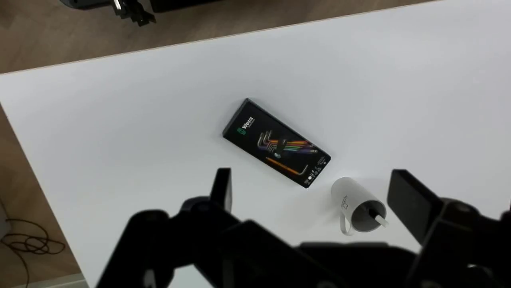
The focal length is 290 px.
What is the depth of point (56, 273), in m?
1.574
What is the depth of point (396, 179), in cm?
15.4
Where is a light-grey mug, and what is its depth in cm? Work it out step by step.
Pixel: (351, 195)
Endpoints: (351, 178), (367, 232)
Size in pixels = √((367 − 351)² + (232 − 178)²) = 56 px
Physical size ≈ 13.4 cm
Distance from the camera = focal length × physical size ÷ size in pixels = 290 × 13.4 ÷ 56 = 69.4 cm
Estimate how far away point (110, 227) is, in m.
0.693
